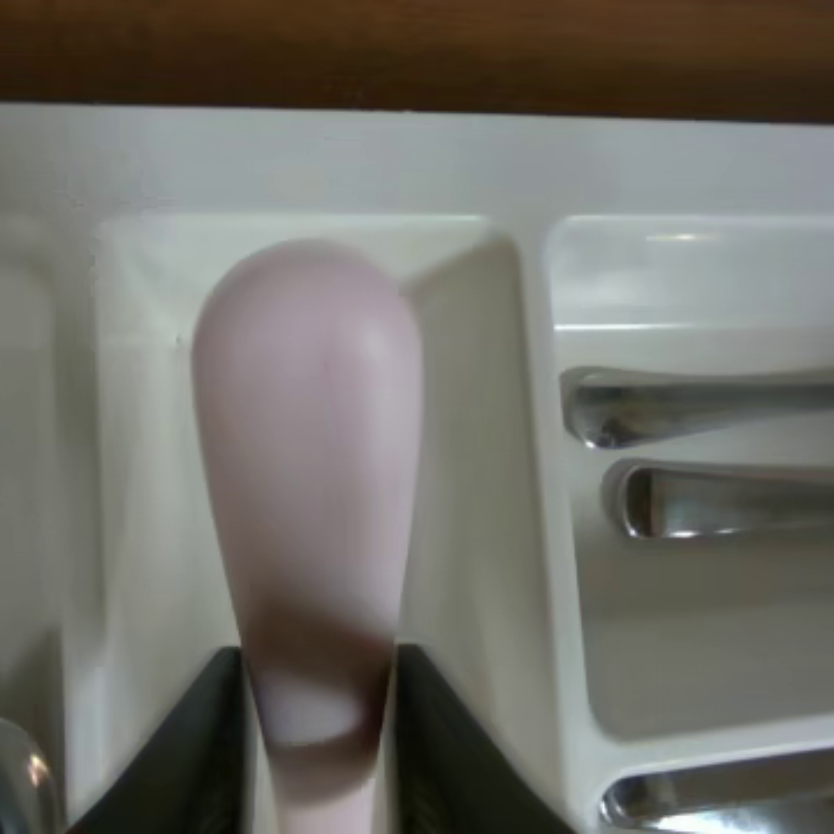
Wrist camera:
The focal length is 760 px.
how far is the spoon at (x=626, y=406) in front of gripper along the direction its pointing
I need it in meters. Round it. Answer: Around 0.10 meters forward.
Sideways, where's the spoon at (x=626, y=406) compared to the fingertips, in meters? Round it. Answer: Something like 0.08 meters right.
